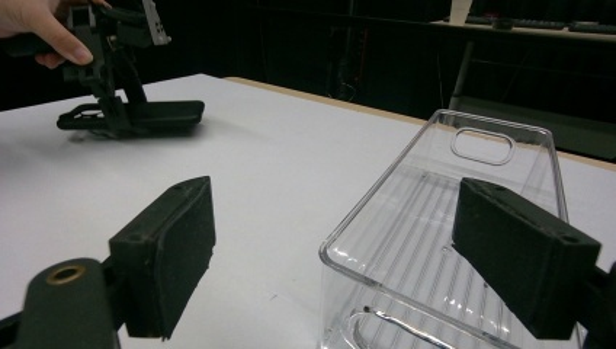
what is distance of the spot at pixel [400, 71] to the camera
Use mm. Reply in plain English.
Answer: Seen from the camera, the spot at pixel [400, 71] lies at a depth of 1756 millimetres.
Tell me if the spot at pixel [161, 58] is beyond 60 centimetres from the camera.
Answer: yes
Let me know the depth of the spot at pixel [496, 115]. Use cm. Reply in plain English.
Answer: The spot at pixel [496, 115] lies at roughly 155.4 centimetres from the camera.
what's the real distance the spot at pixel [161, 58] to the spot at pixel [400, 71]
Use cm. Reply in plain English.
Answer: The vector from the spot at pixel [161, 58] to the spot at pixel [400, 71] has a length of 121.2 centimetres.
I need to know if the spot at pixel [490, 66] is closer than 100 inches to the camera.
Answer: yes
